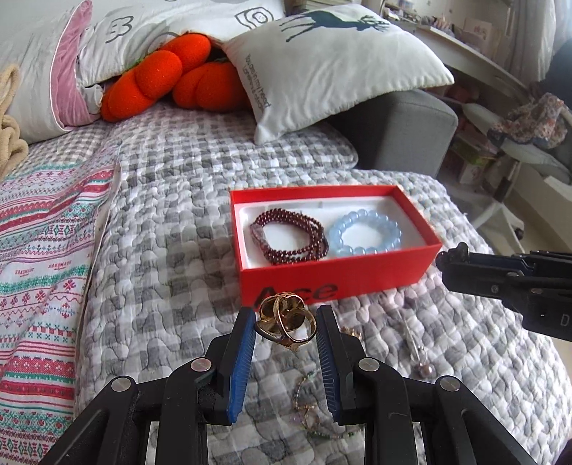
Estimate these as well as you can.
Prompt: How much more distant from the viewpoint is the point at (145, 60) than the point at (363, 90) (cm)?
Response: 9.9 cm

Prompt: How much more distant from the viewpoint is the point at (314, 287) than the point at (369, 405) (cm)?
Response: 14.6 cm

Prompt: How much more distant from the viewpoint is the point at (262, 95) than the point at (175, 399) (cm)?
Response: 37.4 cm

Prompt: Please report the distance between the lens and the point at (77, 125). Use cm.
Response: 57.0 cm

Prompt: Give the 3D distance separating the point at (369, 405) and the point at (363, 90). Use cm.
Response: 47.0 cm

